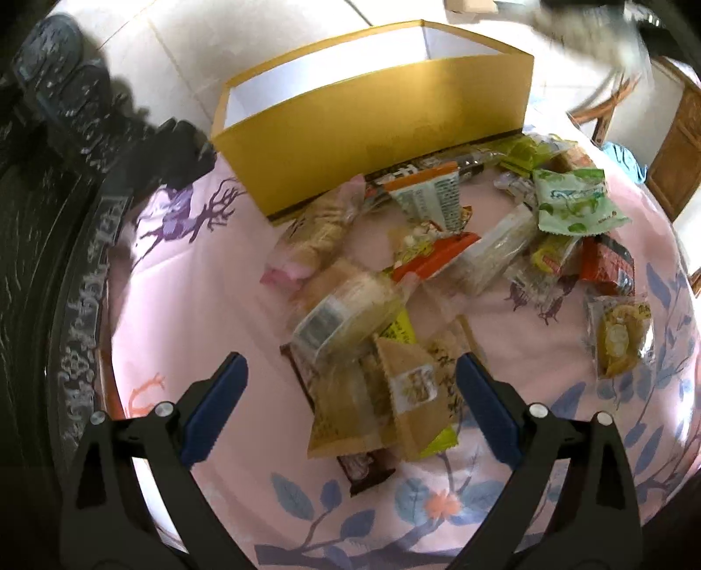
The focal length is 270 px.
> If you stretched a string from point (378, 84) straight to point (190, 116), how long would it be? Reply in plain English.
The estimated distance from point (190, 116) to point (378, 84) is 37.1 cm.
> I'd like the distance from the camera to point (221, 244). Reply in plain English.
The distance between the camera and point (221, 244) comes out to 27.9 cm.
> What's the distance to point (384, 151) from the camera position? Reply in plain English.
The picture puts point (384, 151) at a depth of 22.7 cm.
